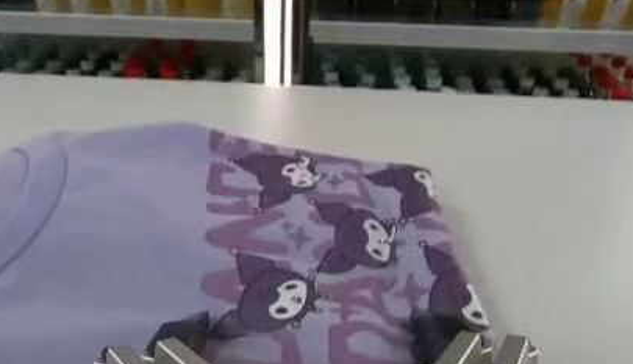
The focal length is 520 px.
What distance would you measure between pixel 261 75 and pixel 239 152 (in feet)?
2.177

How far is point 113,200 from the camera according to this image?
0.274m

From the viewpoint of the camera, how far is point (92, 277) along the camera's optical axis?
0.794ft

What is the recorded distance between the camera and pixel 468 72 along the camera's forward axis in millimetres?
1228

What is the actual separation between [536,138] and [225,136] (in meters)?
0.250

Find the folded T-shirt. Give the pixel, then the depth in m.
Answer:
(75, 280), 0.240 m

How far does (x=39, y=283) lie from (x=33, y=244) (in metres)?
0.025

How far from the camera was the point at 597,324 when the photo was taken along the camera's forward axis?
0.247 m

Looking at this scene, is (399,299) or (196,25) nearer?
(399,299)

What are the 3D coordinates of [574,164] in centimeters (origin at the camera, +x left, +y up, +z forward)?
(-18.8, 1.2, 38.4)

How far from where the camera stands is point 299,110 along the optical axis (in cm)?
44.6

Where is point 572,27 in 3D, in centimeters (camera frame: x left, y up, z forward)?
(-47.4, 28.5, 99.0)

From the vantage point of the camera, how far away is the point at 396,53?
122.3cm

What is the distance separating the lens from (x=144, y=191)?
0.922 feet

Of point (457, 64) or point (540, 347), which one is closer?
point (540, 347)

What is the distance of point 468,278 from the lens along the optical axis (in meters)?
0.247

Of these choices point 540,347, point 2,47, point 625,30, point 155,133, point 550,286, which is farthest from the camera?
point 2,47

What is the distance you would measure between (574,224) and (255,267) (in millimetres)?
200
